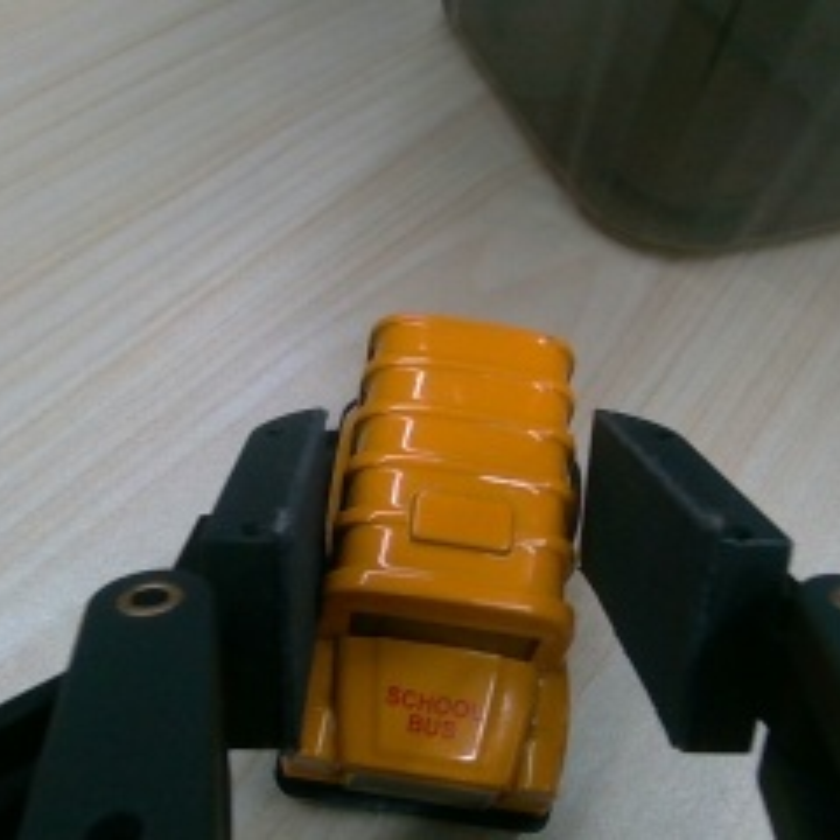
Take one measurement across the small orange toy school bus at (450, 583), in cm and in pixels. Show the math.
Real size ≈ 5.9 cm
Opposite edges: (416, 798), (492, 328)
Apparent size = √((492 - 416)² + (798 - 328)²) = 476 px
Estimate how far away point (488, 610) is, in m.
0.082
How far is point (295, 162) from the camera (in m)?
0.178
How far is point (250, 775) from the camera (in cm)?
10.3
